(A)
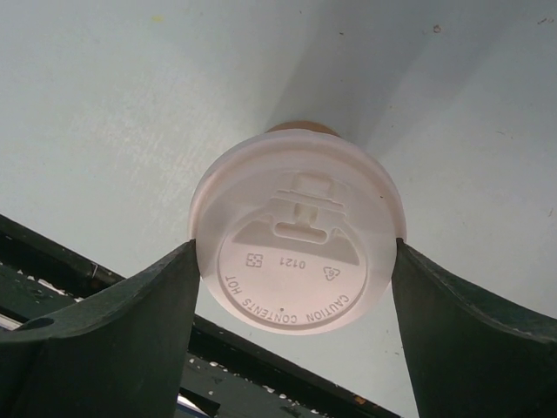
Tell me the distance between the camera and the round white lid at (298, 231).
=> about 0.142 m
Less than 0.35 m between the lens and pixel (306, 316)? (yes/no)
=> yes
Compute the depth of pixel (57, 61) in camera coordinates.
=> about 0.218 m
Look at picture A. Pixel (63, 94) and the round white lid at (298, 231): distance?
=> about 0.174 m
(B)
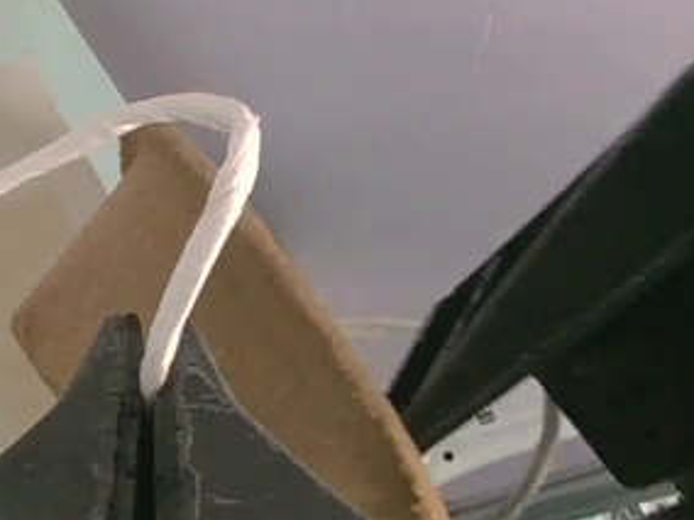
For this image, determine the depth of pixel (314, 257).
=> about 0.896 m
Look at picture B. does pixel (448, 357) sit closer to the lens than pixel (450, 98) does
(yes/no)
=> yes
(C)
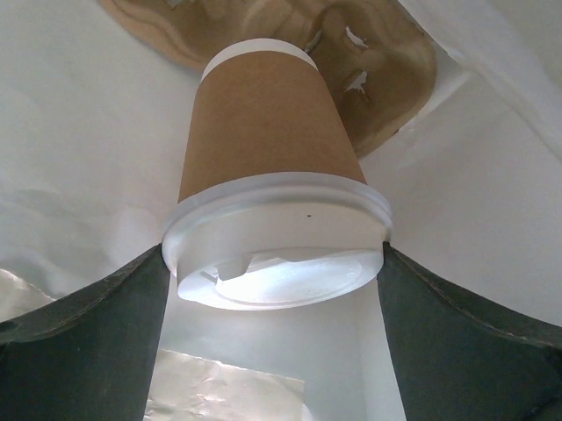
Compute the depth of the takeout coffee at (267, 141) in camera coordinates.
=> about 0.129 m
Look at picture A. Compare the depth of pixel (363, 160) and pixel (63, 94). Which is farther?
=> pixel (63, 94)
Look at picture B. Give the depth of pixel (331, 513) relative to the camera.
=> about 0.082 m
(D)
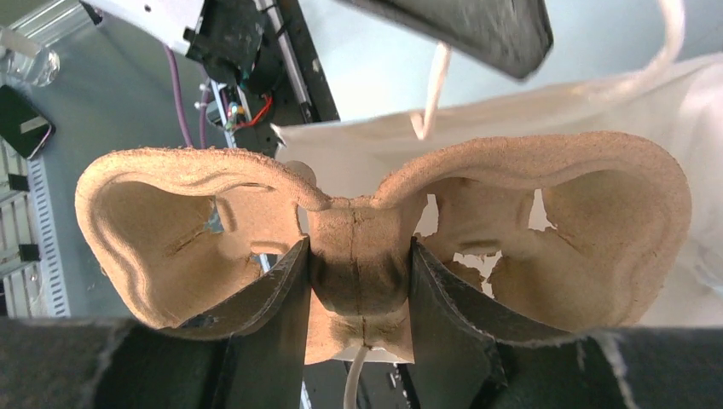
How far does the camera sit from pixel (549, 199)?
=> about 0.144 m
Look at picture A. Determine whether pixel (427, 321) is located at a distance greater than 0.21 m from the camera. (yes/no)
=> no
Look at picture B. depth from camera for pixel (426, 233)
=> about 0.863 m
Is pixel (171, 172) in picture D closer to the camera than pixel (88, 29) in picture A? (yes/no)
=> yes
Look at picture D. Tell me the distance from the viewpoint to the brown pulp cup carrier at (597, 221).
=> about 0.131 m
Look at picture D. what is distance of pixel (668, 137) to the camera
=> about 0.365 m
